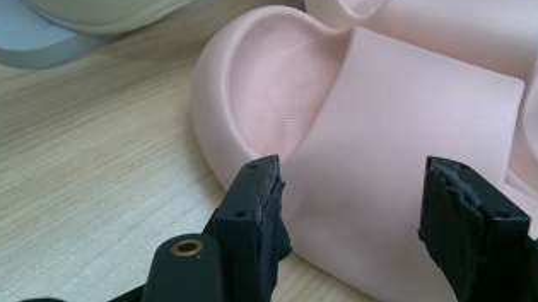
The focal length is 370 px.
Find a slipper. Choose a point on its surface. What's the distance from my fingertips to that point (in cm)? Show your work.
Where the fingertips would meet: pixel (349, 187), depth ≈ 11.2 cm
Slipper: pixel (344, 99), depth ≈ 15.4 cm
Forward = object depth - fingertip depth = 15.4 - 11.2 = 4.2 cm
Right of the fingertips ≈ 0.2 cm
Down from the fingertips ≈ -3.6 cm
Total distance = √(forward² + right² + down²) = √(4.2² + 0.2² + (-3.6)²) = 5.5 cm
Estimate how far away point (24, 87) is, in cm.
16.3
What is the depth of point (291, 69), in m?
0.183
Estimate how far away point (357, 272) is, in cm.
16.2
